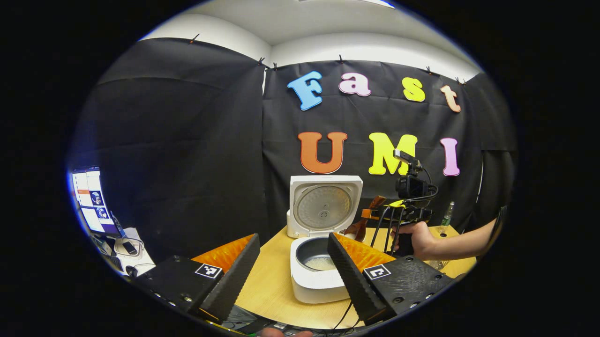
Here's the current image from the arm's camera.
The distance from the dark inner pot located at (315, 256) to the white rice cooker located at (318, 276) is eight inches.
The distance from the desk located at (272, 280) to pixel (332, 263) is nine inches.
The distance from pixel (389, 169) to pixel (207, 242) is forty-seven inches.
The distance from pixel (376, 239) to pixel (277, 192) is twenty-eight inches.
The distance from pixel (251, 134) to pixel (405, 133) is thirty-nine inches.
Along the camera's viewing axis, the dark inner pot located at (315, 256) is eighteen inches out.
